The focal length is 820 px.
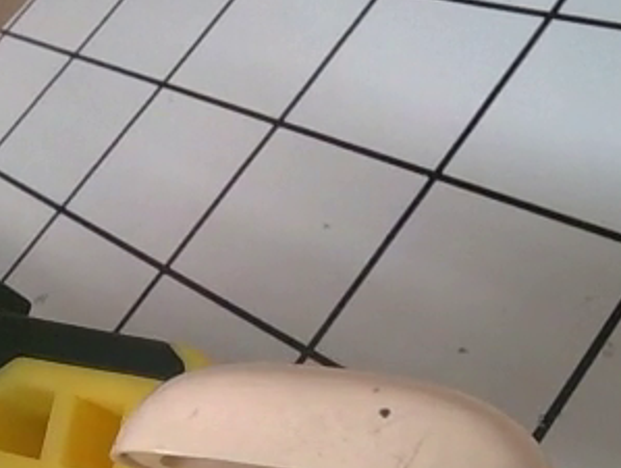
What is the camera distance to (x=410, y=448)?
8.8cm

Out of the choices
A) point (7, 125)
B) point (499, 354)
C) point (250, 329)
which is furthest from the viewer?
point (7, 125)

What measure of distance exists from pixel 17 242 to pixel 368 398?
1.397 feet

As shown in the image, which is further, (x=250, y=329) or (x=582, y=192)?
(x=250, y=329)

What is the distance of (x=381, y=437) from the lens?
0.291ft

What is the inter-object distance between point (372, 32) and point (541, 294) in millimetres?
189

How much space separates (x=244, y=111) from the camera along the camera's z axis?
1.517 ft

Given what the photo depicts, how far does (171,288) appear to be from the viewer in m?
0.409

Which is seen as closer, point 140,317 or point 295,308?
point 295,308

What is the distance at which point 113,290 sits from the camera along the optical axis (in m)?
0.423

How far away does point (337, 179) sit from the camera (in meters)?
0.408

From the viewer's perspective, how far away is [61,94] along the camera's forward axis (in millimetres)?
546

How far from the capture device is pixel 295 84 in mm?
458

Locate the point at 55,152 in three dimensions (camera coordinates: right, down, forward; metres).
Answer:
(-0.163, -0.052, 0.510)

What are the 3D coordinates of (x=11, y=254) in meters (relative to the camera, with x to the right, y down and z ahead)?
(-0.179, 0.012, 0.472)

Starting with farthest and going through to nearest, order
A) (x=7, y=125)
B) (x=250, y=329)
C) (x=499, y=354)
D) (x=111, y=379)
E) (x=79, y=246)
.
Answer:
(x=7, y=125), (x=79, y=246), (x=250, y=329), (x=499, y=354), (x=111, y=379)

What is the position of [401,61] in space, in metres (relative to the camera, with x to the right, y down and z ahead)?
(0.045, -0.088, 0.437)

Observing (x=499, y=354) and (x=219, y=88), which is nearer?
(x=499, y=354)

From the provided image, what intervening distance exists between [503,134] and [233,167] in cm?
13.8

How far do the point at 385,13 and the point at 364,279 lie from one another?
16.9cm

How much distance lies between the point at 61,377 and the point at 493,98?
32.0 centimetres

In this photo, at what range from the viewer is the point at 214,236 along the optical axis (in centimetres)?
41.8
